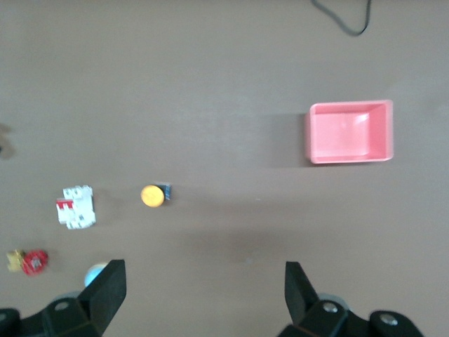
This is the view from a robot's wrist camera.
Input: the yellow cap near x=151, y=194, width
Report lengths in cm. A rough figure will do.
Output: Something like 4 centimeters.
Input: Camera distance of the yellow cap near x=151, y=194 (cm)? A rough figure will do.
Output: About 50 centimeters from the camera.
